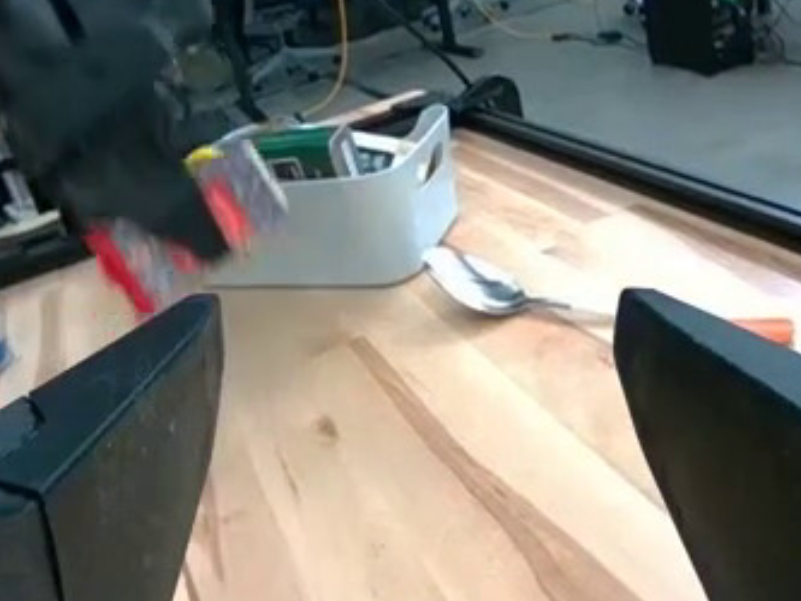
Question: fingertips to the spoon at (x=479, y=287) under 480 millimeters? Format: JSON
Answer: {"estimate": true}

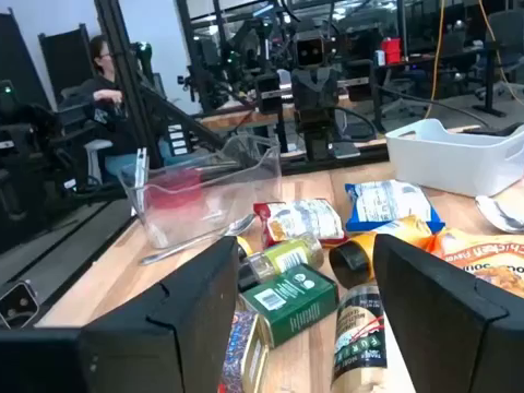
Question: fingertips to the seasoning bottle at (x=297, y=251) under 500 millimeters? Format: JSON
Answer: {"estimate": true}

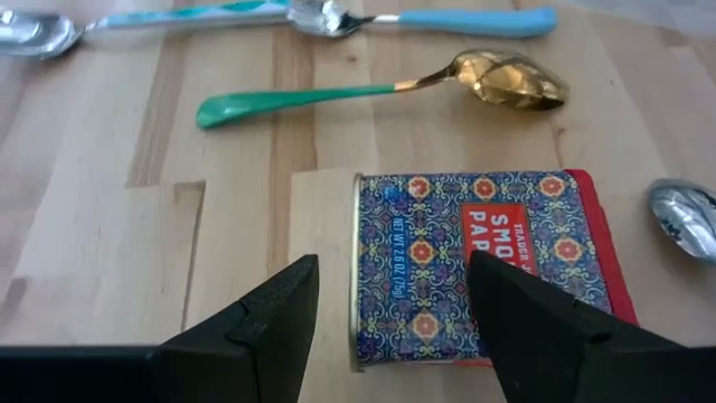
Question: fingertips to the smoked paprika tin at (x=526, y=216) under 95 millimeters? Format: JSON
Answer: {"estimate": true}

